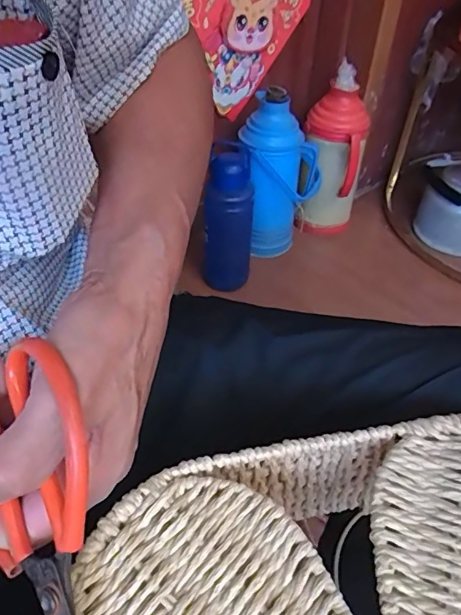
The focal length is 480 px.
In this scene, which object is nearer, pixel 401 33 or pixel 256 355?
pixel 256 355

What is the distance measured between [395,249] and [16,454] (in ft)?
3.960

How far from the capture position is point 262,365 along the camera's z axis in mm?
352

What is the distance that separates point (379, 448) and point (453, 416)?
47mm

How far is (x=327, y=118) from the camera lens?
110.5 cm

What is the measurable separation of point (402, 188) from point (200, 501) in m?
1.366

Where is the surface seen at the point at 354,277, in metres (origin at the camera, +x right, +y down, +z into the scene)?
(0.292, -0.070, 1.124)

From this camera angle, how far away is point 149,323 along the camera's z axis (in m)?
0.236

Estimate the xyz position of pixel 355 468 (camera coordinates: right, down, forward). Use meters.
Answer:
(0.083, 0.106, 0.315)

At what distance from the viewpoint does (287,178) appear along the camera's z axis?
3.406ft

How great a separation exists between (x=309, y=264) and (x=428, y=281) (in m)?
0.288

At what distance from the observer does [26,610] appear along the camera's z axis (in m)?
0.456

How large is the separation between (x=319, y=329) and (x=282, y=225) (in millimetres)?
808

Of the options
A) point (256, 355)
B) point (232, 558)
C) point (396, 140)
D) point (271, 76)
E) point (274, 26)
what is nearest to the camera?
point (232, 558)

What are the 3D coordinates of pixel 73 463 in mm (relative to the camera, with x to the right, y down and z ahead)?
(-63, 62, 192)

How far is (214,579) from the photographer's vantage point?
23.0 centimetres

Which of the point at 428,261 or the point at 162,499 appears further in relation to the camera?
the point at 428,261

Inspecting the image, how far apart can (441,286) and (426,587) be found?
1.021 m

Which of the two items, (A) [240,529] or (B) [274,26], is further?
(B) [274,26]

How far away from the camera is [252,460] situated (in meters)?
0.269

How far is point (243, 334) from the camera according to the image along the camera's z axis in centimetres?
37.0

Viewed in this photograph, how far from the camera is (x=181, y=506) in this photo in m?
0.251

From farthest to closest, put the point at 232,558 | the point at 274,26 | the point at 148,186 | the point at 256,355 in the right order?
the point at 274,26 → the point at 256,355 → the point at 148,186 → the point at 232,558
